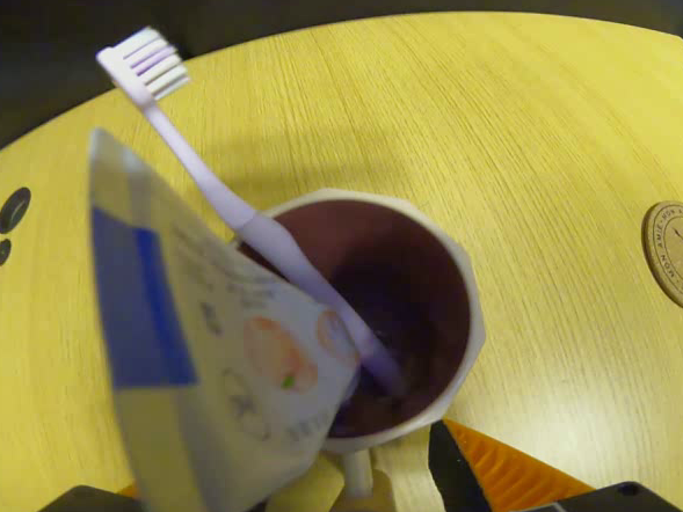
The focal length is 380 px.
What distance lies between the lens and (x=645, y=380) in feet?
0.502

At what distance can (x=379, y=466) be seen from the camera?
0.156 metres

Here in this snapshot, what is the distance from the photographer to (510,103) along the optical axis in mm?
242

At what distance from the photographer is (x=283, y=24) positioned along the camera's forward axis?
289 millimetres

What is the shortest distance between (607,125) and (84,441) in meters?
0.463

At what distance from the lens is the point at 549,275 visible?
7.36 inches

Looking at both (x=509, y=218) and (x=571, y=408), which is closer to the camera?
(x=571, y=408)

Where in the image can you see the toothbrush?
(239, 210)

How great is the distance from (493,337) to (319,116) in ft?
0.661

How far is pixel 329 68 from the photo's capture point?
27.3 cm

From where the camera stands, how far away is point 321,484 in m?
0.154

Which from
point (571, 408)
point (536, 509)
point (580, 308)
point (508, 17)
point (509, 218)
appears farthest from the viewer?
point (508, 17)

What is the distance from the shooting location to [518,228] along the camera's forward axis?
0.200 metres

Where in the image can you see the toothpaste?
(204,349)

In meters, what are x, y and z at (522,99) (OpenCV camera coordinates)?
(0.140, -0.142, 0.243)

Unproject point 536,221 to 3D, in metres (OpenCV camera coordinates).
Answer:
(0.117, -0.024, 0.201)

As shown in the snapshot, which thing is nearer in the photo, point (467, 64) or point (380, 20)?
point (467, 64)

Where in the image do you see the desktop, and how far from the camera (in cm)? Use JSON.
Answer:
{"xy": [540, 129], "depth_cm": 23.0}

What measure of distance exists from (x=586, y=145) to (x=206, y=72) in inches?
12.93
